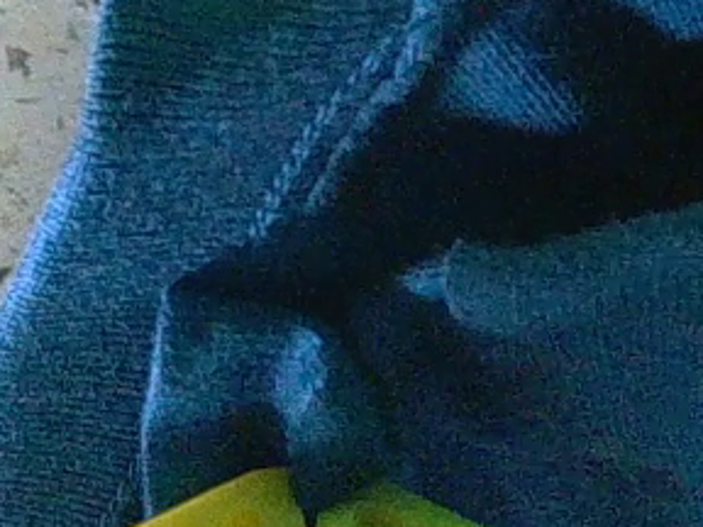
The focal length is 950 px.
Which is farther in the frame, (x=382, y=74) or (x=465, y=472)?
(x=465, y=472)

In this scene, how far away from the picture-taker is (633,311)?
0.076 metres

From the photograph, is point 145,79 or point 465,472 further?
point 465,472

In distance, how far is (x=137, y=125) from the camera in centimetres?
7.2

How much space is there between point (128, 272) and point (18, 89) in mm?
18

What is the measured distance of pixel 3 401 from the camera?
84mm

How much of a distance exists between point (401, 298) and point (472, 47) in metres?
0.023

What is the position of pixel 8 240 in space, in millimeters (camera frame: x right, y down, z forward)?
(-29, -2, 80)

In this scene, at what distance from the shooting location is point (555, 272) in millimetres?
76

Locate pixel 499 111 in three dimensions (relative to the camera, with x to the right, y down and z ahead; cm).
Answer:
(1.2, -1.3, 7.9)

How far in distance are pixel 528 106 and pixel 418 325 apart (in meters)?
0.021

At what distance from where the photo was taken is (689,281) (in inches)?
2.93

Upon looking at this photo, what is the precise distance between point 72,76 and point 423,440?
47mm

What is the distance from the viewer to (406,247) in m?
0.085

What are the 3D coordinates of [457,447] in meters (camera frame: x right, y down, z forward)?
(0.010, 0.017, 0.092)

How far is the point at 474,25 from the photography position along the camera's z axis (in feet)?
0.245

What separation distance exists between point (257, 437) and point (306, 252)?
17 mm

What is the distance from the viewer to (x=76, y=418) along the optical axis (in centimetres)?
8.6

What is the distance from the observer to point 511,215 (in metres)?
0.086

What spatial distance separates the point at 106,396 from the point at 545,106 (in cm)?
4.6
